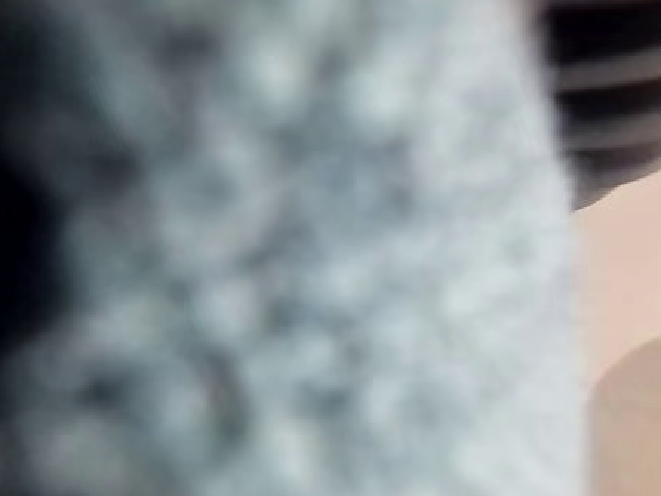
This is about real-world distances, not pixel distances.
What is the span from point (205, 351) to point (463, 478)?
0.308 ft

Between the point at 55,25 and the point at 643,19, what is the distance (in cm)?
9.5

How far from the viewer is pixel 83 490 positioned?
3.4 cm

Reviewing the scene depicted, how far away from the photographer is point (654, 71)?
0.354 ft

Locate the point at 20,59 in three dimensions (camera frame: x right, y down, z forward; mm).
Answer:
(-26, -16, 35)

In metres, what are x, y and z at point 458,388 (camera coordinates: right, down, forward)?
(0.030, 0.034, 0.112)

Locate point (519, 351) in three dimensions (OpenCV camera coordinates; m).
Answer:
(0.037, 0.020, 0.093)

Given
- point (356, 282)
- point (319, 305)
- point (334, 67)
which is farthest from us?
point (356, 282)

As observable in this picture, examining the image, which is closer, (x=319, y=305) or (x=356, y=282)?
(x=319, y=305)

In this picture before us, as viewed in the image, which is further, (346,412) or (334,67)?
(346,412)

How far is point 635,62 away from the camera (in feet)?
0.339

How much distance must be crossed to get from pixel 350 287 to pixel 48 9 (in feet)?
0.242

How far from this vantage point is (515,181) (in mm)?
85

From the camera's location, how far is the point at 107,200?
0.037 m

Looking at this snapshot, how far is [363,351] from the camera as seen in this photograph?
103 mm

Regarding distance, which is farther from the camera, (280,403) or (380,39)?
(280,403)

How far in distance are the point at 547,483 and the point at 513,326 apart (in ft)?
0.115

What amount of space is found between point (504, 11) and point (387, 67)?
1.34 inches

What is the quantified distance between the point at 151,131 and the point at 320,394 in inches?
2.83

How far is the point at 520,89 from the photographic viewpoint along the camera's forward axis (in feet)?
0.243

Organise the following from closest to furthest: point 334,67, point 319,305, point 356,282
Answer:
point 334,67
point 319,305
point 356,282

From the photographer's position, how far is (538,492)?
0.096 m

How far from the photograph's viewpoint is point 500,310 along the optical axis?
90 mm
